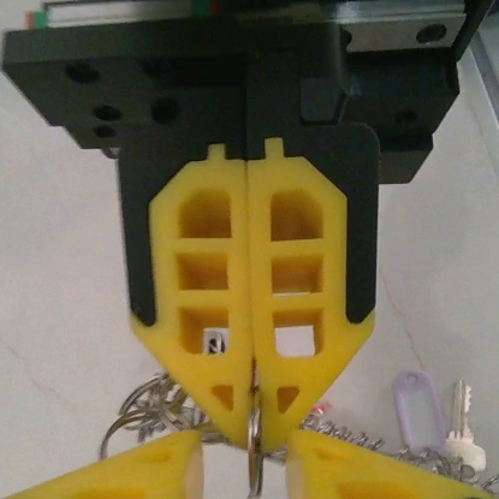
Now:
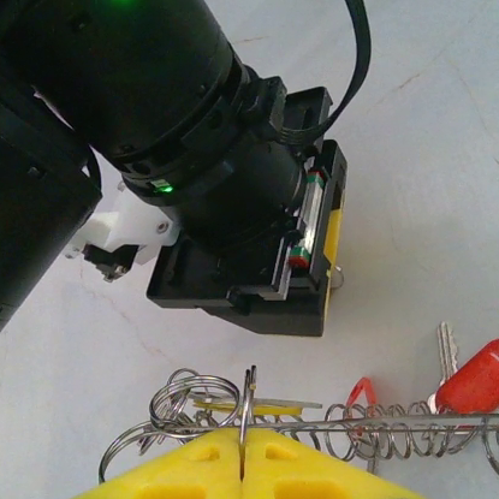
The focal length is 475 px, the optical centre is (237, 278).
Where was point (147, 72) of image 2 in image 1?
moved
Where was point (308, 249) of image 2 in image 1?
hidden
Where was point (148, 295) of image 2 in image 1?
moved
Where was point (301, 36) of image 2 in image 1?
hidden
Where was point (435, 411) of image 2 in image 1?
hidden
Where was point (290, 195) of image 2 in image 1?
moved
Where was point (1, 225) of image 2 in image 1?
moved
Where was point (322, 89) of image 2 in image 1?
moved
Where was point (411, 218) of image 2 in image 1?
hidden
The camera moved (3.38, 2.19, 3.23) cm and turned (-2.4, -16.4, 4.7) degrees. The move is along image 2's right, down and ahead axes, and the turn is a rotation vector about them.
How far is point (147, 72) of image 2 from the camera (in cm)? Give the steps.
In image 1: it moved, so can't triangulate
Depth ≈ 12.1 cm
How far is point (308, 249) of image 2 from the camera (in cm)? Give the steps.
In image 1: hidden, so can't triangulate
Depth ≈ 17.5 cm
